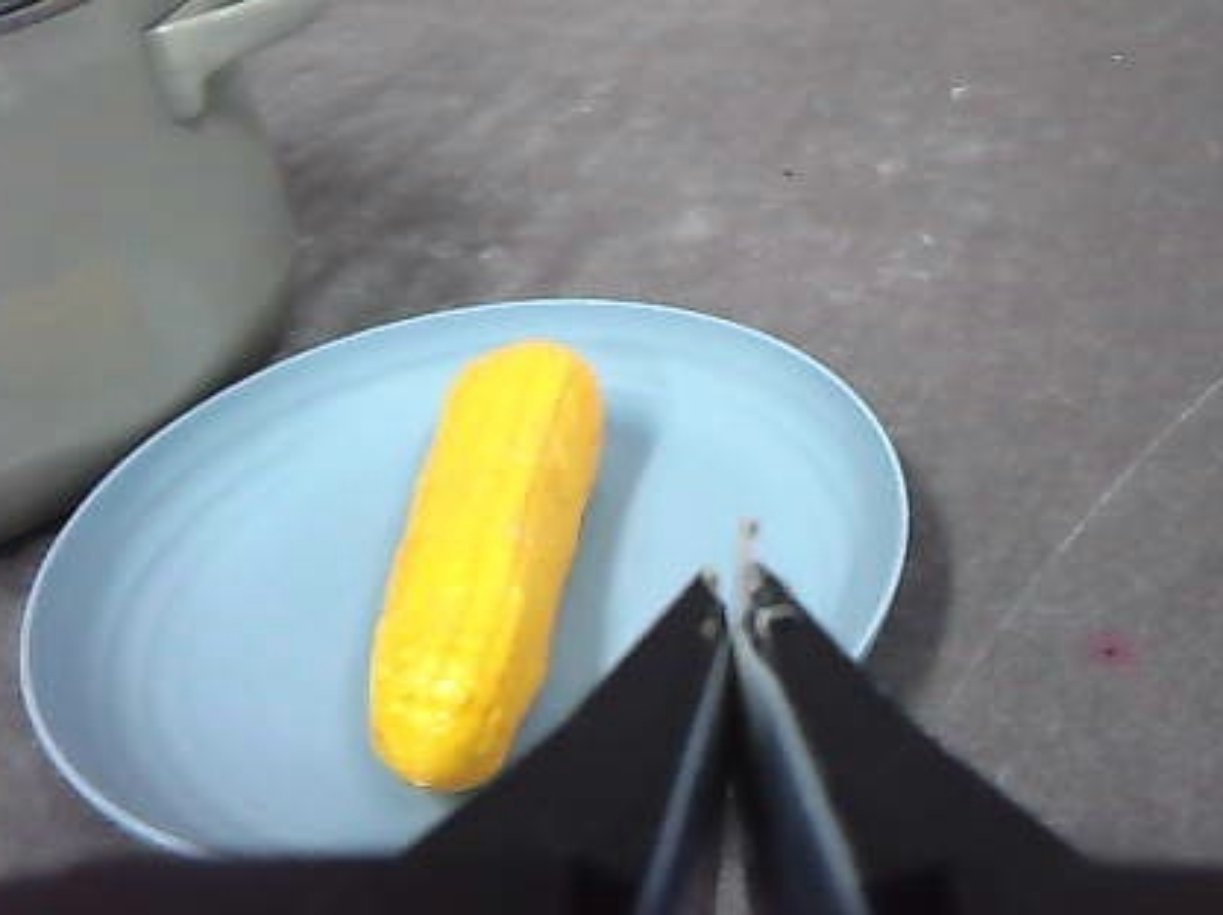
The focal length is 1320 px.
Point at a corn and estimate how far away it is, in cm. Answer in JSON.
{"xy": [500, 497], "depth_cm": 29.3}
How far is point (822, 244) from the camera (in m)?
0.465
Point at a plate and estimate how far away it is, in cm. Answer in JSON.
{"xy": [206, 593], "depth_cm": 32.0}
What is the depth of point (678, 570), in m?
0.319
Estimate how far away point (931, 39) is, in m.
0.640
